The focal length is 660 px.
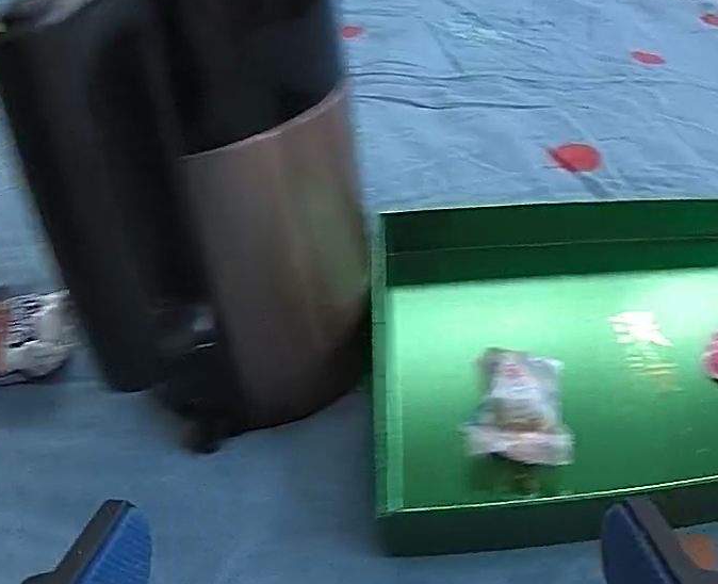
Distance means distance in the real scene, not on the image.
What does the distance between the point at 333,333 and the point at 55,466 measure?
0.161 meters

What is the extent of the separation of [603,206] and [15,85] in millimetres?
350

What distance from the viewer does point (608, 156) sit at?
49.8 centimetres

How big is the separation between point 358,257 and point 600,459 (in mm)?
154

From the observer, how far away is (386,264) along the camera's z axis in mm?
394

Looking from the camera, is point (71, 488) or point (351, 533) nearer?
point (351, 533)

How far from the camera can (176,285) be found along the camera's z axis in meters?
0.268

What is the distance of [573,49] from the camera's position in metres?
0.715

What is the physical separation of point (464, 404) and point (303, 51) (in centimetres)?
18.4

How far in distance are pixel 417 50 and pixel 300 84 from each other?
0.526 meters

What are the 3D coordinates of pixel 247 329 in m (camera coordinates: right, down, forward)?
(-0.050, 0.017, 0.292)

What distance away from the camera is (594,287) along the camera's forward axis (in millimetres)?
379

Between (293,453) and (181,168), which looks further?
(293,453)

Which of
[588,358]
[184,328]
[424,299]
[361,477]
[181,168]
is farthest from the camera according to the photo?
[424,299]

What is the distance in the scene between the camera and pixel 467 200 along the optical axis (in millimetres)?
459

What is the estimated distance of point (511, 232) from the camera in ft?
1.352

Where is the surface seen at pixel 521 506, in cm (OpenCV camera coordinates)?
(6.2, 8.2, 23.7)

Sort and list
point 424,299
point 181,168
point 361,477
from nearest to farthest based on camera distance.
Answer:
point 181,168 < point 361,477 < point 424,299

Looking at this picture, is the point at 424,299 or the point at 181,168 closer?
the point at 181,168

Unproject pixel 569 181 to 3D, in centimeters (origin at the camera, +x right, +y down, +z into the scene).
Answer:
(15.7, -8.4, 47.1)

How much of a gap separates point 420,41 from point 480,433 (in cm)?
59.4

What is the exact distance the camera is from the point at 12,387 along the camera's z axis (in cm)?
35.1

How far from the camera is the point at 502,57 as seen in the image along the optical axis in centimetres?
70.6
